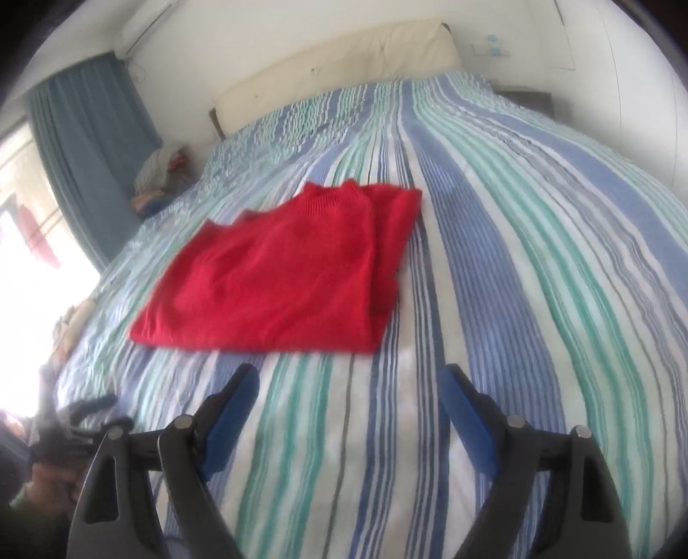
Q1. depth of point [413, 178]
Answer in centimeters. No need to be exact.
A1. 30 cm.

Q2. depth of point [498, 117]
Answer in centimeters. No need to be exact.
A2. 42 cm.

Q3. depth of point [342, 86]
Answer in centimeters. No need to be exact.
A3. 116 cm.

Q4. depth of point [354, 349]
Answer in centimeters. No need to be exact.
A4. 17 cm.

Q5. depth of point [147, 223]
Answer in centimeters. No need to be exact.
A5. 106 cm.

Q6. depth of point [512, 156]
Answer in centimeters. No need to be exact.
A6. 27 cm.

